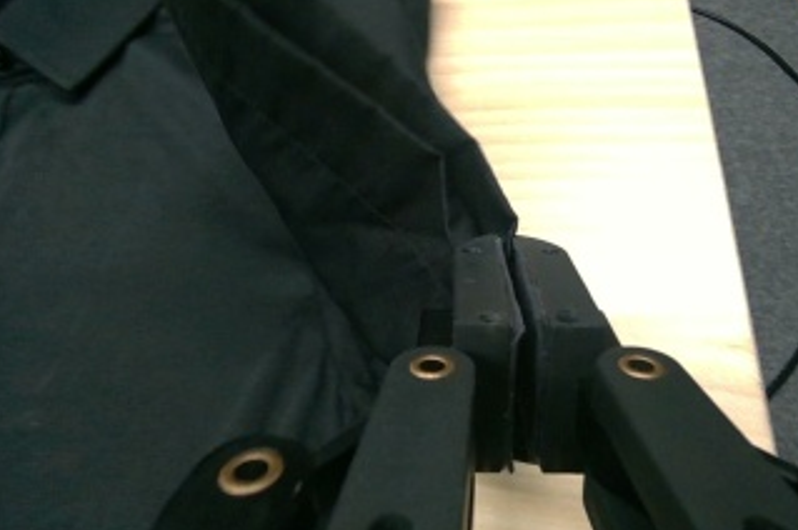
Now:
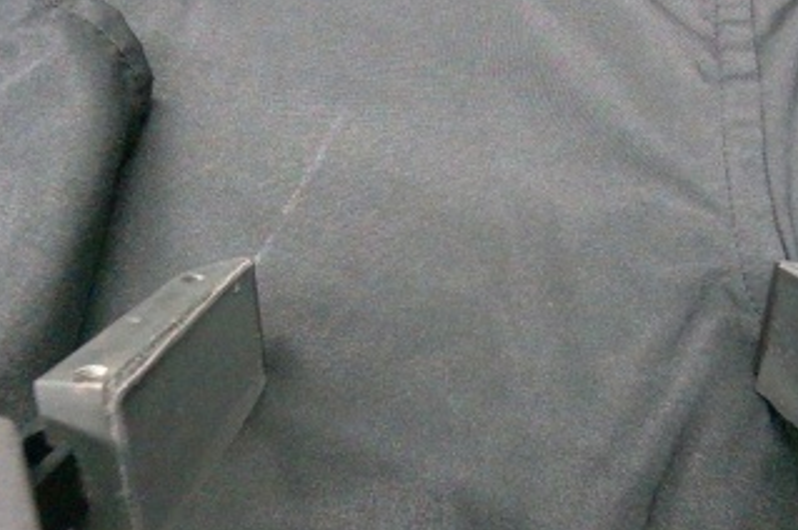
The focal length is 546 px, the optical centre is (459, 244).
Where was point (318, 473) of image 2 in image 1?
out of view
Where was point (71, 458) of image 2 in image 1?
on the gripper
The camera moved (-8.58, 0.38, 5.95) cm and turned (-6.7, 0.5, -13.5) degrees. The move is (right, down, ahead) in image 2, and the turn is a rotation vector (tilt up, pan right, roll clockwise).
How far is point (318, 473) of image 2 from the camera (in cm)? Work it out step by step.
Match in image 1: out of view, so can't triangulate
Depth by eye ≈ 10.3 cm
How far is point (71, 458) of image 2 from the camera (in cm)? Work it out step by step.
Match in image 1: it moves with the camera, so can't triangulate
Depth by eye ≈ 5.9 cm
